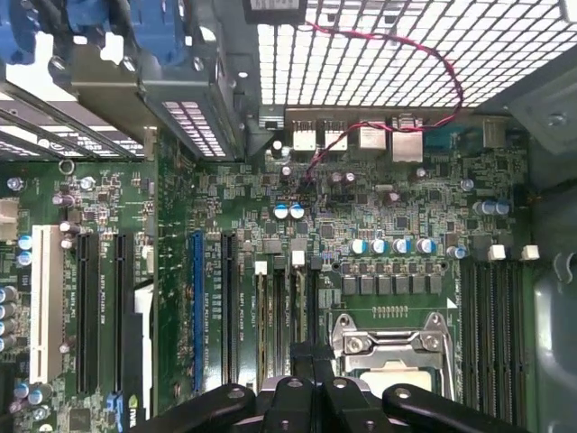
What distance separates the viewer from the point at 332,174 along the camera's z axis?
20.6 centimetres

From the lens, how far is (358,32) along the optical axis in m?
0.111

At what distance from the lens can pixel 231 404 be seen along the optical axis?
0.100 meters

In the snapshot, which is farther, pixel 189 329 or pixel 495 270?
pixel 495 270

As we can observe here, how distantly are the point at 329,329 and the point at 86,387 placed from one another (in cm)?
14.0

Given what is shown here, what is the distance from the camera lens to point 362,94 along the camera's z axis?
166 mm

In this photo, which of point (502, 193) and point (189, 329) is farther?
point (502, 193)

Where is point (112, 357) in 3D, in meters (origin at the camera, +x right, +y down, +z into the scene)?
(-0.102, 0.079, 0.206)

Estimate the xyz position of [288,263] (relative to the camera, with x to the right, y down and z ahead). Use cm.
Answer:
(0.1, 2.5, 21.0)

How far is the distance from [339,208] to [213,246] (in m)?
0.079

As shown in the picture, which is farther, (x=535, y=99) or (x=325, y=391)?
(x=535, y=99)

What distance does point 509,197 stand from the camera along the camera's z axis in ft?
0.728

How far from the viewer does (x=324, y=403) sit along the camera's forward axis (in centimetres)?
11.4

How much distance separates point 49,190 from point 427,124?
223 millimetres

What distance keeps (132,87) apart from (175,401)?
0.439 ft

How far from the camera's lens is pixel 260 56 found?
12.9cm

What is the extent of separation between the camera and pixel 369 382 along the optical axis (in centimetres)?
20.5

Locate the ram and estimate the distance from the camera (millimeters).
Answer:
(302, 308), 211 millimeters
